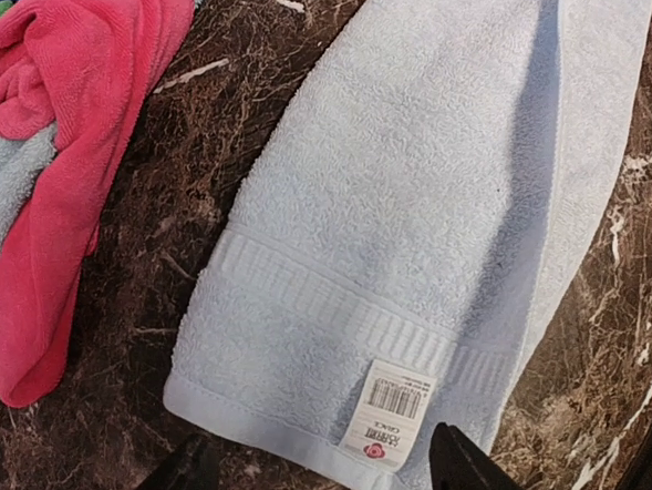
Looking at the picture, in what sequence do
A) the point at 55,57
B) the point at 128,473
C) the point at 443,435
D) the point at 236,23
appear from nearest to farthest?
1. the point at 443,435
2. the point at 55,57
3. the point at 128,473
4. the point at 236,23

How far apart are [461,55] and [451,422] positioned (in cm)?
17.9

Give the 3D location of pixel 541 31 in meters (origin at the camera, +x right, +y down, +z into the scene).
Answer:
(0.126, -0.123, 0.172)

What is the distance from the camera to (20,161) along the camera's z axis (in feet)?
0.457

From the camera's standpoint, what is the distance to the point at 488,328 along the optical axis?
0.506 feet

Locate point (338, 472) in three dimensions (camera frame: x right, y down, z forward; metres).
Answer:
(0.006, 0.101, 0.148)

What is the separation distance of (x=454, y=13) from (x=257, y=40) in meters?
0.114

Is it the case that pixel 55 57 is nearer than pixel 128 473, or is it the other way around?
pixel 55 57

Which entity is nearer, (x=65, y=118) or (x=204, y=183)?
(x=65, y=118)

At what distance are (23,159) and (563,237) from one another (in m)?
0.267

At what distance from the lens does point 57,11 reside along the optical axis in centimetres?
11.1

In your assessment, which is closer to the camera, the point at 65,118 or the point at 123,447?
the point at 65,118

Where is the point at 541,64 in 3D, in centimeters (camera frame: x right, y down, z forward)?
(11.8, -9.8, 16.9)

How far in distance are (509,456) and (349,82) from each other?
0.663 feet

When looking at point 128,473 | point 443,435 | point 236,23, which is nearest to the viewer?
point 443,435

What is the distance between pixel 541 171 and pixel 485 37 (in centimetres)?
8.1

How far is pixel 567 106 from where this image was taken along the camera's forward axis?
17.2 cm

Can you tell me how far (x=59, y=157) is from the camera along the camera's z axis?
5.57 inches

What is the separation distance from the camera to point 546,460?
15.1 centimetres

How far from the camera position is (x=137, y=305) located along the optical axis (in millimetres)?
180

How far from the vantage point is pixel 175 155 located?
18.9cm

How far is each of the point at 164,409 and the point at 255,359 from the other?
0.070 meters

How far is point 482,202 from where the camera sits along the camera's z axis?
167mm
